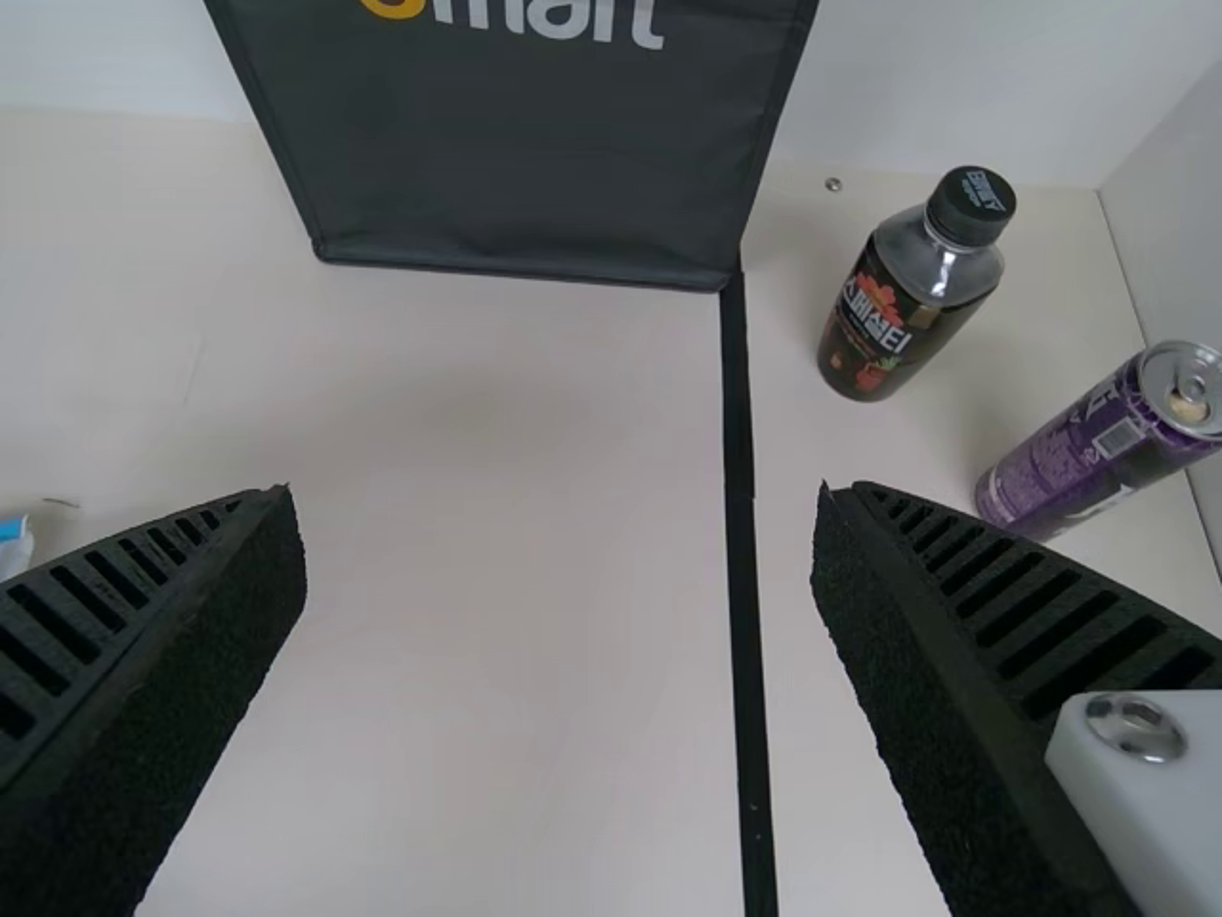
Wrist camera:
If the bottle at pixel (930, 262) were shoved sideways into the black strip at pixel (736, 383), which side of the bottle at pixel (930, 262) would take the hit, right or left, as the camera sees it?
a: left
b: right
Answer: a: left
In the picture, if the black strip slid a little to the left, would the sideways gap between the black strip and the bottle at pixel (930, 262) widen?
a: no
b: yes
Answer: b: yes
